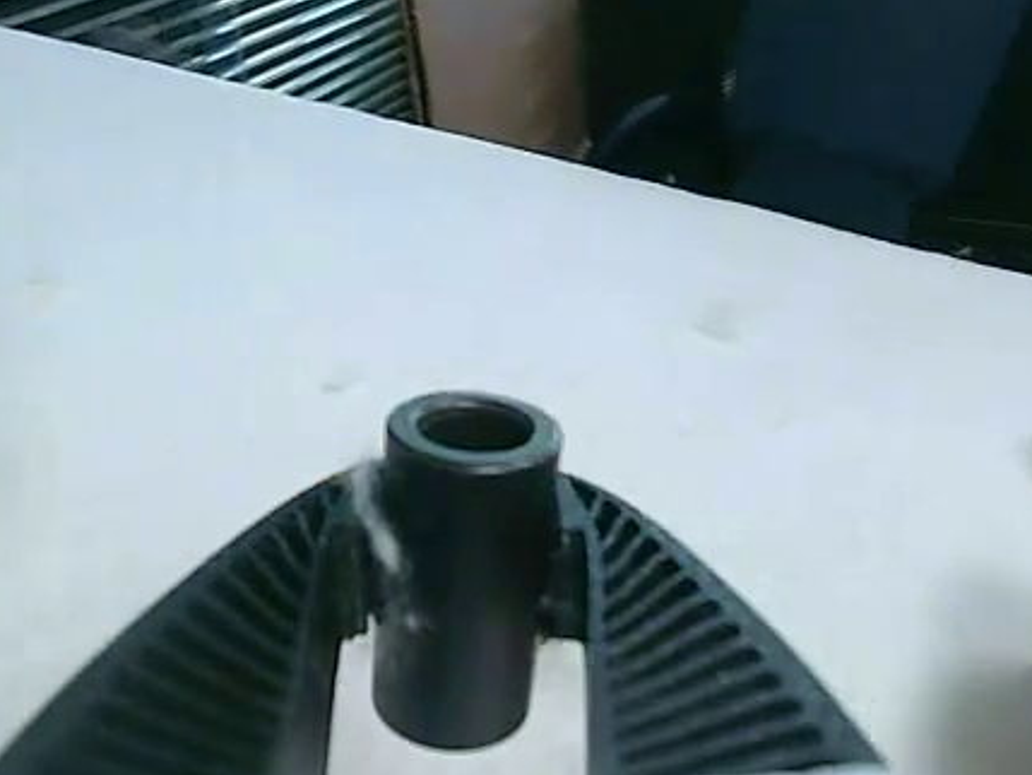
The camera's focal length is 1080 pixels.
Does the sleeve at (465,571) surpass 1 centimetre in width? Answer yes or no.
yes
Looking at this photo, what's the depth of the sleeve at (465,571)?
11.8 centimetres
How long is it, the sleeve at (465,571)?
4.2 centimetres
